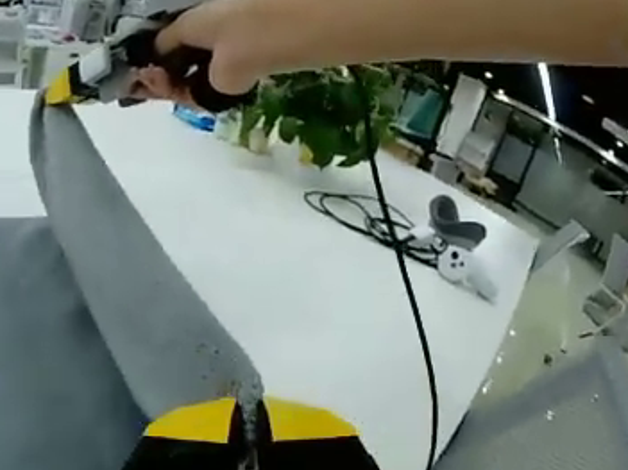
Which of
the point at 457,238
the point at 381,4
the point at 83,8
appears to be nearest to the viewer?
the point at 381,4

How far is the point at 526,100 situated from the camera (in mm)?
5454

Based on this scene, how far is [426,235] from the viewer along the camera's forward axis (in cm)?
73.5

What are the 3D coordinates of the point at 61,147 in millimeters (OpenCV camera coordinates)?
(-183, -65, 229)

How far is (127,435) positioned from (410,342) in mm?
339

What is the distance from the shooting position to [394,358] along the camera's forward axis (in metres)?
0.400

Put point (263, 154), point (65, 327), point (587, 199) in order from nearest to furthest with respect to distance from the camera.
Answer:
point (65, 327), point (263, 154), point (587, 199)

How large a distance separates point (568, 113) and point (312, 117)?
638.7cm

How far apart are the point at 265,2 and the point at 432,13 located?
9.3 cm

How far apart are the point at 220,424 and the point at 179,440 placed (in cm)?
1.3

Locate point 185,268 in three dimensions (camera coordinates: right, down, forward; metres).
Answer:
(-0.139, 0.037, 0.393)

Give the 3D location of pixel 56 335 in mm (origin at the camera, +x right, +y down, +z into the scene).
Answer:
(-196, 80, 237)

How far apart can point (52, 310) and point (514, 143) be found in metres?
6.909

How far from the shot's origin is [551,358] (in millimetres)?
2292

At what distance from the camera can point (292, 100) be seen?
2.484 feet

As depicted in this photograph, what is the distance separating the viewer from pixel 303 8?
0.179 metres

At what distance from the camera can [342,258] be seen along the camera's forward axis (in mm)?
579

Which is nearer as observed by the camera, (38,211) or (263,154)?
(38,211)

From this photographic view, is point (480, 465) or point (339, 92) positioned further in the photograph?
point (339, 92)

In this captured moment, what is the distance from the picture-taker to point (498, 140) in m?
5.983

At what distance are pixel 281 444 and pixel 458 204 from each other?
1.496m

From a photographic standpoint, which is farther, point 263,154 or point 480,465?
point 263,154

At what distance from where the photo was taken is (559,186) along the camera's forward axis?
17.751 feet
